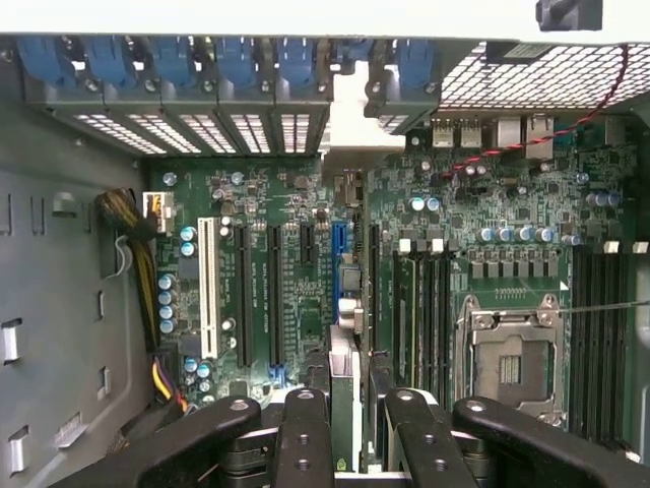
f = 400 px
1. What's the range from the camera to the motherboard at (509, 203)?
26.4 cm
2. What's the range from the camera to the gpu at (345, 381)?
12.7 cm
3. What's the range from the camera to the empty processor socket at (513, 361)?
26.7 cm
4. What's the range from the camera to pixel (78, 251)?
17.6 cm
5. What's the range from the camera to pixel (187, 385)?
25.3 cm
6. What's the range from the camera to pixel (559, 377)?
27.1 cm
